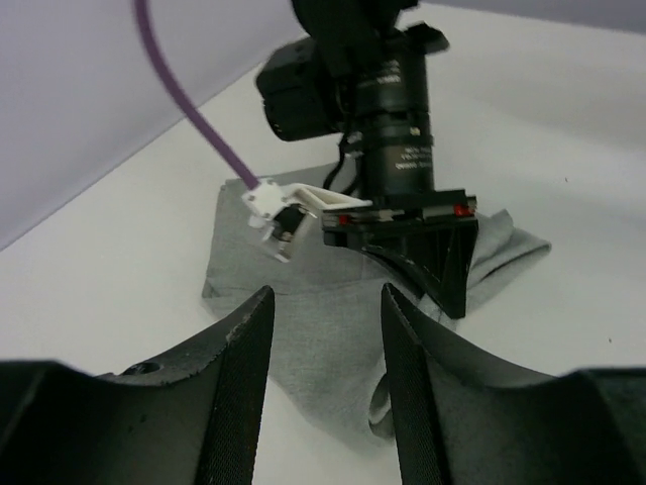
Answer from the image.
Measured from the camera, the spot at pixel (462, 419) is 6 centimeters away.
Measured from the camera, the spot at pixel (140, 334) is 39 centimeters away.
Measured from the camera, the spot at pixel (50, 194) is 54 centimeters away.
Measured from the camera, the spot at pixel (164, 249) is 45 centimeters away.
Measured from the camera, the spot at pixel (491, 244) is 35 centimeters away.
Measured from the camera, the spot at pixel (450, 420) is 7 centimeters away.
